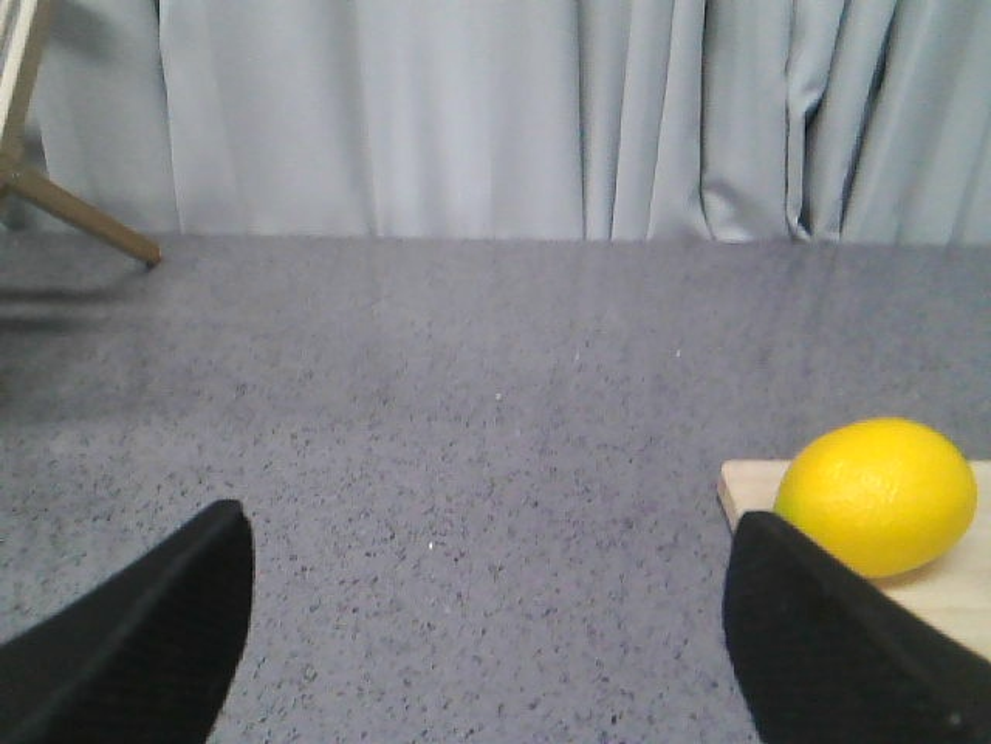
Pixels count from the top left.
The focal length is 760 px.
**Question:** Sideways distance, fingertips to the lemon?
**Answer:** 16.3 centimetres right

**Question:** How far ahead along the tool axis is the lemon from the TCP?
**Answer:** ~17.8 centimetres

